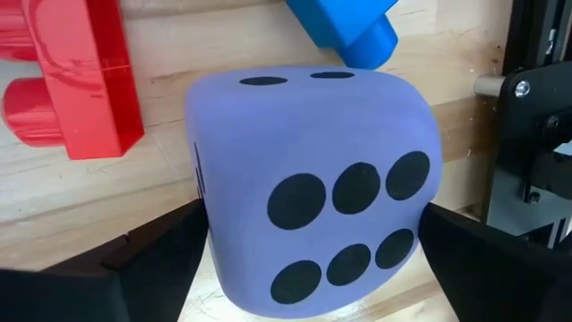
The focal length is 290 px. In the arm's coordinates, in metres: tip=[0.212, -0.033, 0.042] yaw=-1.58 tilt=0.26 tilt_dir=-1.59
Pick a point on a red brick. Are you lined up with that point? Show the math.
Red brick: pixel (77, 80)
Spot straight below the gripper: (314, 211)
Error right in the image ≈ -0.077 m
Error up in the image ≈ 0.046 m
Image right, in the arm's axes = (cos(yaw), sin(yaw)) = (cos(-1.58), sin(-1.58)) = (-0.009, -1.000)
Image up, in the arm's axes = (-sin(yaw), cos(yaw)) = (1.000, -0.009)
Move = error right × image right + error up × image up = -0.077 × (-0.009, -1.000) + 0.046 × (1.000, -0.009) = (0.047, 0.077) m
New position = tip + move = (0.212, -0.033) + (0.047, 0.077) = (0.259, 0.044) m
Distance to move = √(0.047² + 0.077²) = 0.090 m
Lined up (within 0.02 m)? 0.090 ≥ 0.02, so no
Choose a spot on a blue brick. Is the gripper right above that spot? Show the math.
Blue brick: pixel (344, 32)
Spot straight below the gripper: (314, 211)
Error right in the image ≈ 0.021 m
Error up in the image ≈ 0.063 m
Image right, in the arm's axes = (cos(yaw), sin(yaw)) = (cos(-1.58), sin(-1.58)) = (-0.009, -1.000)
Image up, in the arm's axes = (-sin(yaw), cos(yaw)) = (1.000, -0.009)
Move = error right × image right + error up × image up = 0.021 × (-0.009, -1.000) + 0.063 × (1.000, -0.009) = (0.063, -0.022) m
New position = tip + move = (0.212, -0.033) + (0.063, -0.022) = (0.275, -0.055) m
Distance to move = √(0.063² + (-0.022)²) = 0.067 m
Lined up (within 0.02 m)? 0.067 ≥ 0.02, so no
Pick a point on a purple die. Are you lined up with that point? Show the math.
Purple die: pixel (312, 215)
Spot straight below the gripper: (314, 211)
Error right in the image ≈ -0.009 m
Error up in the image ≈ 0.012 m
Image right, in the arm's axes = (cos(yaw), sin(yaw)) = (cos(-1.58), sin(-1.58)) = (-0.009, -1.000)
Image up, in the arm's axes = (-sin(yaw), cos(yaw)) = (1.000, -0.009)
Move = error right × image right + error up × image up = -0.009 × (-0.009, -1.000) + 0.012 × (1.000, -0.009) = (0.012, 0.009) m
New position = tip + move = (0.212, -0.033) + (0.012, 0.009) = (0.224, -0.024) m
Distance to move = √(0.012² + 0.009²) = 0.015 m
Lined up (within 0.02 m)? 0.015 < 0.02, so yes
